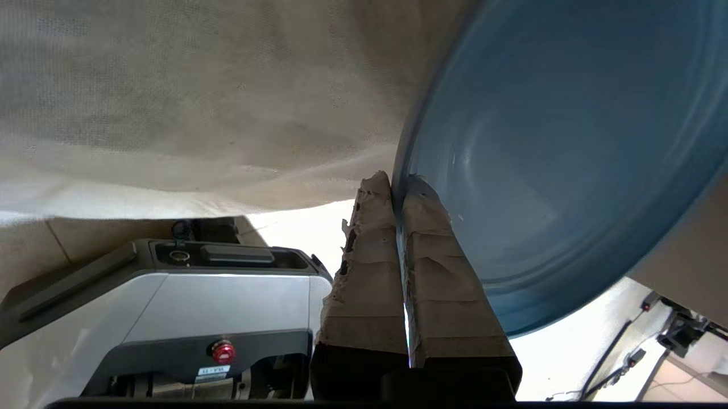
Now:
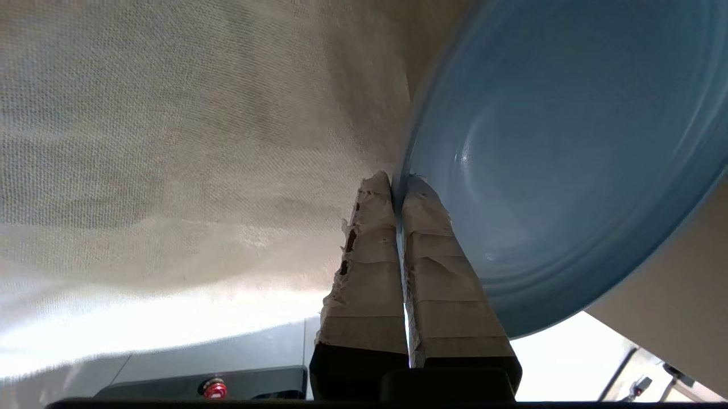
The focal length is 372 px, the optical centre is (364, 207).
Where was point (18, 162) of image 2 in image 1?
[35, 69]
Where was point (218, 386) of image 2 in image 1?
[226, 347]
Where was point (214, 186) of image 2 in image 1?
[228, 106]
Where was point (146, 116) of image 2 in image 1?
[160, 25]
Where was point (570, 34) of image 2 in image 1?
out of view
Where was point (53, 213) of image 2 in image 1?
[70, 128]
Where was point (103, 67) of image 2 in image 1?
out of view
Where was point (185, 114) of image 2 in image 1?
[198, 24]
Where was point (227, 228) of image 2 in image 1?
[240, 155]
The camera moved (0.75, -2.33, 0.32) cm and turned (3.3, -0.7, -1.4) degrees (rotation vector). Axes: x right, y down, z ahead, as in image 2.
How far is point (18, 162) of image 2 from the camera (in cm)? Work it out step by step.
Match in image 1: (35, 69)
Lens distortion: small
With the camera's turn undone = (35, 69) rotated by (-3.3, 0.7, 1.4) degrees = (52, 87)
Shift in y = 87 − 162 = -75 px
Pixels from centre = 87 − 207 = -120 px
Depth = (focal length × move down − pixels from centre × move ahead) / shift = (372 × (-2.33) − (-120) × 0.32) / (-75) = (-866.76 − (-38.4)) / (-75) = -828.36 / (-75) = 11.0 cm
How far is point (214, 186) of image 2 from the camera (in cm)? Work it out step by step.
Match in image 1: (228, 106)
Lens distortion: small
With the camera's turn undone = (228, 106) rotated by (-3.3, 0.7, 1.4) degrees = (237, 126)
Shift in y = 126 − 186 = -60 px
Pixels from centre = 126 − 207 = -81 px
Depth = (focal length × move down − pixels from centre × move ahead) / shift = (372 × (-2.33) − (-81) × 0.32) / (-60) = (-866.76 − (-25.92)) / (-60) = -840.84 / (-60) = 14.0 cm
